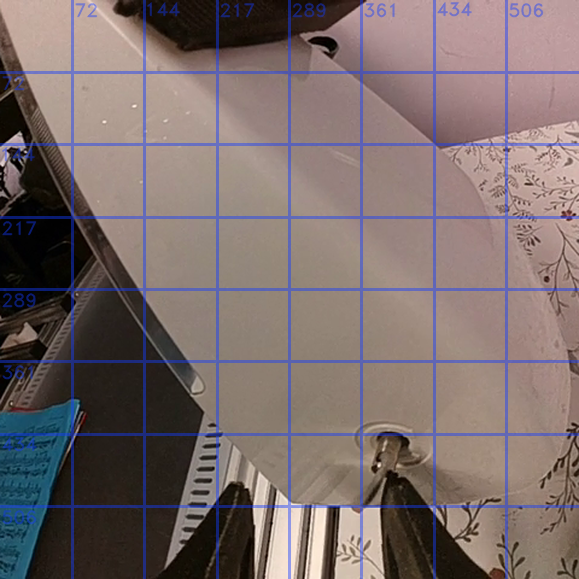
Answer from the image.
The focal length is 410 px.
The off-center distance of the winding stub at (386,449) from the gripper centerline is 2 centimeters to the right.
